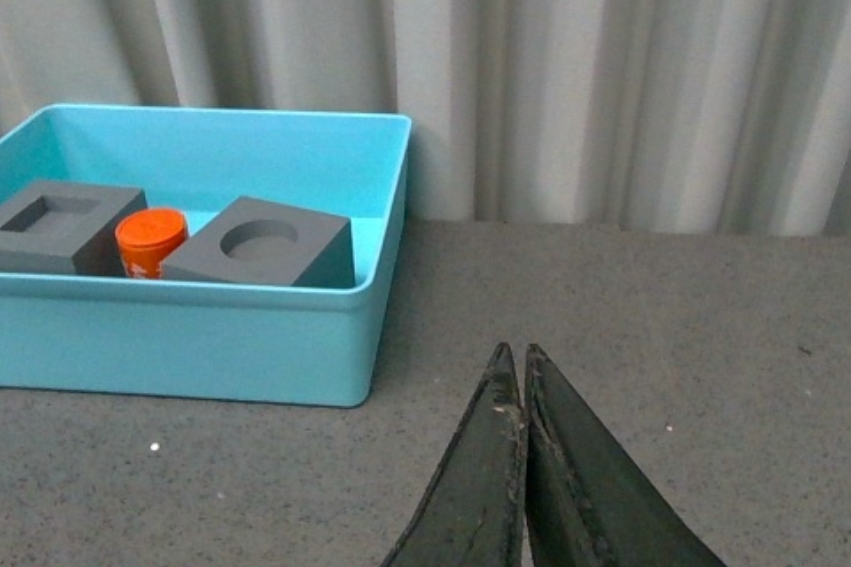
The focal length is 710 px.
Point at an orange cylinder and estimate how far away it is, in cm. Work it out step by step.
Position in the image: (149, 234)
Edges: (117, 242), (183, 242)
Apparent size = 183 − 117 = 66 px
Physical size ≈ 4.1 cm
Depth = focal length × physical size ÷ apparent size = 710 × 4.1 ÷ 66 = 44.1 cm
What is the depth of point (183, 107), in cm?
60.3
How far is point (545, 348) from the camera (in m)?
0.491
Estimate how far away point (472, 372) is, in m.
0.469
